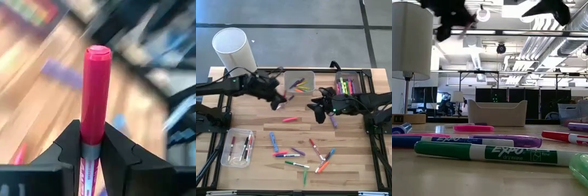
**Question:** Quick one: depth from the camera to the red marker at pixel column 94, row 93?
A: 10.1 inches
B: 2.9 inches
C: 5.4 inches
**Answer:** B

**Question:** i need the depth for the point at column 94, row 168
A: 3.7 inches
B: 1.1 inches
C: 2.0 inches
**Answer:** A

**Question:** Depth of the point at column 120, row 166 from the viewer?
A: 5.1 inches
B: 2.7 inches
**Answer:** B

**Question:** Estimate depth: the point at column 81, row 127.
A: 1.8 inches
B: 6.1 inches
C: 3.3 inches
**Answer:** C

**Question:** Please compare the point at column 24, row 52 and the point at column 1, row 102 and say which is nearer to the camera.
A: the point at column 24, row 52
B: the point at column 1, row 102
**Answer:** B

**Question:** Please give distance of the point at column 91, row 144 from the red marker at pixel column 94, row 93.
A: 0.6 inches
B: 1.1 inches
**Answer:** B

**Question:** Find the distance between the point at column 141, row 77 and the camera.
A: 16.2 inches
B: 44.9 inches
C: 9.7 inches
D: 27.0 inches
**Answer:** D

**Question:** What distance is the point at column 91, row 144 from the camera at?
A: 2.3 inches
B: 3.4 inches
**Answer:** B

